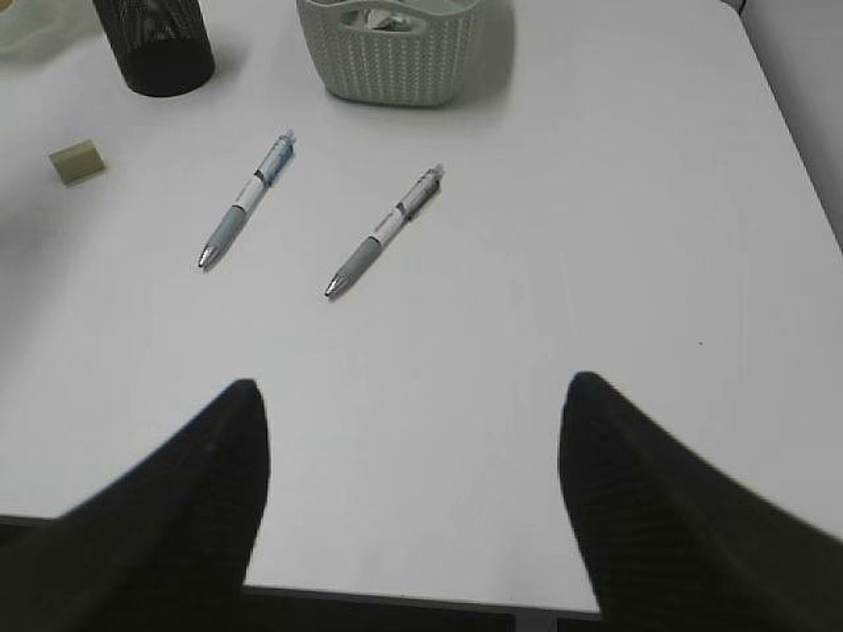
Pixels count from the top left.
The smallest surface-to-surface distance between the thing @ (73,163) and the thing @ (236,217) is 115 millimetres.
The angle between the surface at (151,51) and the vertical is 1 degree.
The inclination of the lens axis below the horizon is 55 degrees.
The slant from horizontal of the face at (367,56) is 84 degrees.
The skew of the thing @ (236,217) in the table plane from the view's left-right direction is 72 degrees.
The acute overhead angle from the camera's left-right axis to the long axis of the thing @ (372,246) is 57 degrees.
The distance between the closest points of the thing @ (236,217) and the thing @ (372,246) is 79 millimetres.
